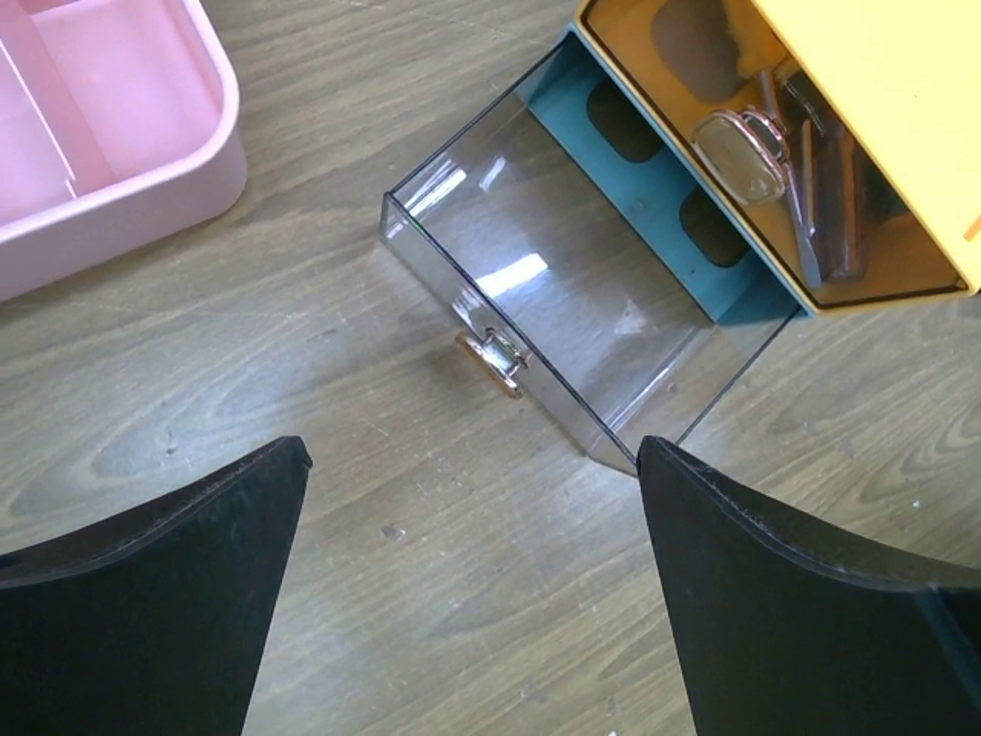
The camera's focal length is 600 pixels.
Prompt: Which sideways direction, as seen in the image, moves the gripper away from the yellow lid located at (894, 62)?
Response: left

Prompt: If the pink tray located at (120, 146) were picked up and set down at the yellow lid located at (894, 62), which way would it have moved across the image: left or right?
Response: right

